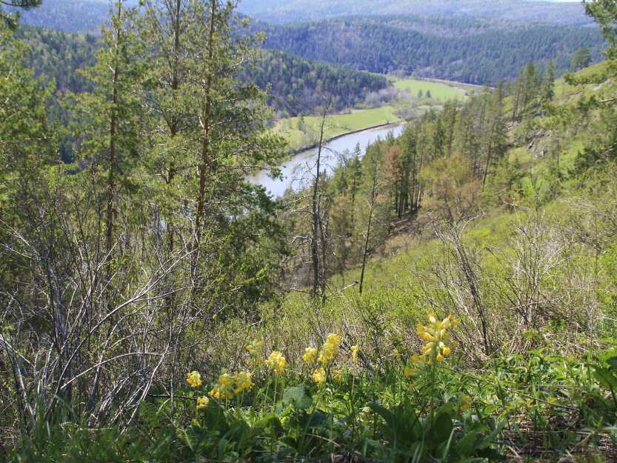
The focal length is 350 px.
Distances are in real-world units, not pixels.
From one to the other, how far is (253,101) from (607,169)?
998 centimetres

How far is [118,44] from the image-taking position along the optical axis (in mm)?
10045

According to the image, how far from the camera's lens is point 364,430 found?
1.74 metres

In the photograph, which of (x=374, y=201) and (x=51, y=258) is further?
(x=374, y=201)

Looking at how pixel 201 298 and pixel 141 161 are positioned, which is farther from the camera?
pixel 141 161

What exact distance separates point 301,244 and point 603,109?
12042mm

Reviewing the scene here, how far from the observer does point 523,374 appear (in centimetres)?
234

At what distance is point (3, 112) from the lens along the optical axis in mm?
8386

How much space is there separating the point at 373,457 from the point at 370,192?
19.2m

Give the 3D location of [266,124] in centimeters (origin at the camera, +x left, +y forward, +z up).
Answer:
(148, 1210, 370)

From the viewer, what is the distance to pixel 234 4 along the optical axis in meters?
9.80

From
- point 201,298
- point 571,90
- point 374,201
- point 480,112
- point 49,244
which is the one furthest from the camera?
point 571,90

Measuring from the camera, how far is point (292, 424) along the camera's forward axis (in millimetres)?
1671

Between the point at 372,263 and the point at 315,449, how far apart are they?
24.6m

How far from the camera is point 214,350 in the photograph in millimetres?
4492

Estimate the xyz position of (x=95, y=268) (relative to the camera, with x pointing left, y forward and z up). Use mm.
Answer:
(1594, 2551, -276)

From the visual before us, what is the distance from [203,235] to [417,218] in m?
40.8

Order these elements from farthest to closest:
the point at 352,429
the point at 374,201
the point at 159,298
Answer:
1. the point at 374,201
2. the point at 159,298
3. the point at 352,429

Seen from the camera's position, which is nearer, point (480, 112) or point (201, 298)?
point (201, 298)

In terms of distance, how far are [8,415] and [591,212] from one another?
900 cm

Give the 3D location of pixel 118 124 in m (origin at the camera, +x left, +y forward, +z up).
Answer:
(5.88, 10.59, 3.31)

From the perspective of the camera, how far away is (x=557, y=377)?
2.20m

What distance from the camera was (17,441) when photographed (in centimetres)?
169
